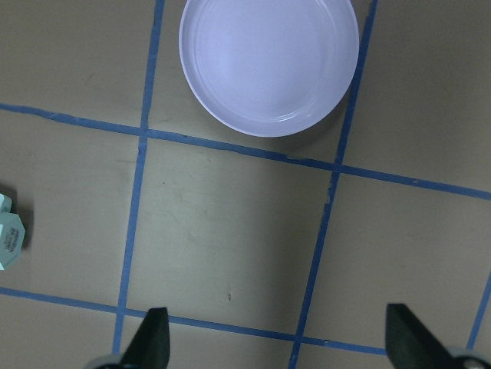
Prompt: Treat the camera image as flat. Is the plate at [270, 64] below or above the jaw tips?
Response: above

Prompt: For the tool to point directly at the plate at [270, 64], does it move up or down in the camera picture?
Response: up

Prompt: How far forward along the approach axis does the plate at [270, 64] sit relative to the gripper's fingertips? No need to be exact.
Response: roughly 28 cm

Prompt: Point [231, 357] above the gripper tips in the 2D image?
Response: no

